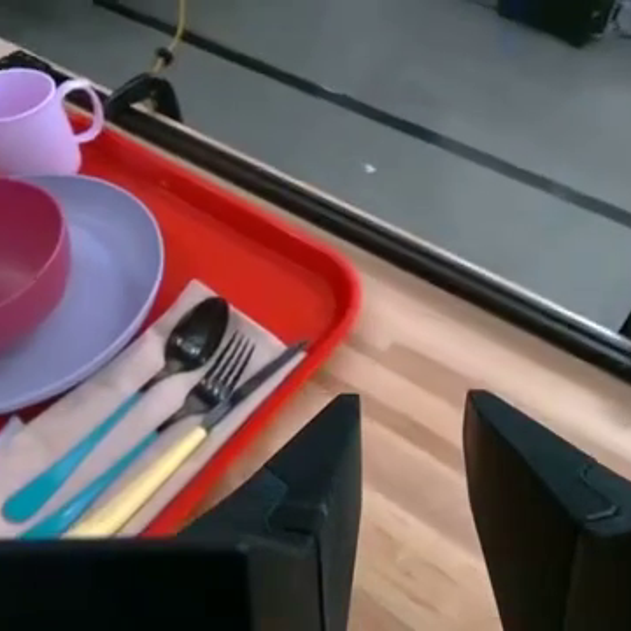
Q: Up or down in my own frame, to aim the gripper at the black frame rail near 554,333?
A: down
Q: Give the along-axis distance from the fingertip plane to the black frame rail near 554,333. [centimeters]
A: 33.5
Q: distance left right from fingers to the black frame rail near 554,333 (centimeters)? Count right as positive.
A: 15.1
